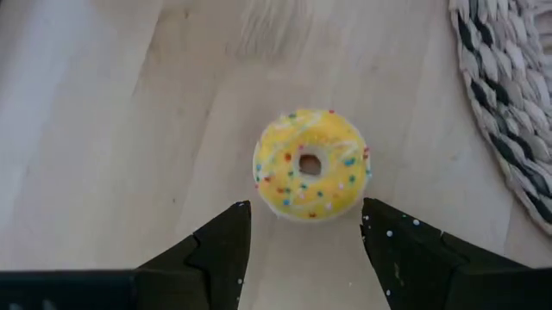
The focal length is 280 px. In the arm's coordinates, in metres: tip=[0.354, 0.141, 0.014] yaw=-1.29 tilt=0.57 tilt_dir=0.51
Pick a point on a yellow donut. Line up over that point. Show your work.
Yellow donut: at (305, 197)
Going straight down, the gripper lands at: (304, 206)
Offset right in the image ≈ 0.001 m
Offset up in the image ≈ 0.004 m
Image right, in the arm's axes = (cos(yaw), sin(yaw)) = (cos(-1.29), sin(-1.29)) = (0.277, -0.961)
Image up, in the arm's axes = (-sin(yaw), cos(yaw)) = (0.961, 0.277)
Move = offset right × image right + offset up × image up = 0.001 × (0.277, -0.961) + 0.004 × (0.961, 0.277) = (0.004, 0.000) m
Goal = tip + move = (0.354, 0.141) + (0.004, 0.000) = (0.358, 0.141) m
Length of the move = √(0.004² + 0.000²) = 0.004 m
Lined up already (within 0.02 m)? 0.004 < 0.02, so yes
